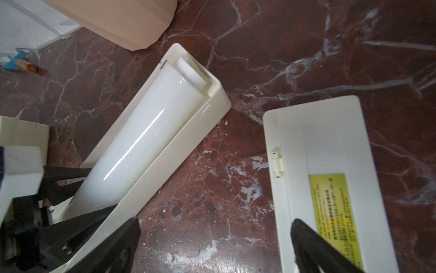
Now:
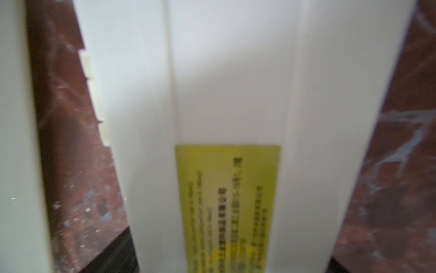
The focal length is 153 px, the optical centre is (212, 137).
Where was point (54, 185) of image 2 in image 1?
hidden
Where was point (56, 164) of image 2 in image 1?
hidden
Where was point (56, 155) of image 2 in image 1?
hidden
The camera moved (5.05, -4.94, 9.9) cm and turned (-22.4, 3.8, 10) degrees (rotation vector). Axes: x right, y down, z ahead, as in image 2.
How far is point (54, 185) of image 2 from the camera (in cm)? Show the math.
In image 1: hidden, so can't triangulate
Estimated depth ≈ 16.8 cm
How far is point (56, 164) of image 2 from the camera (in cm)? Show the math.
In image 1: hidden, so can't triangulate
Estimated depth ≈ 15.6 cm
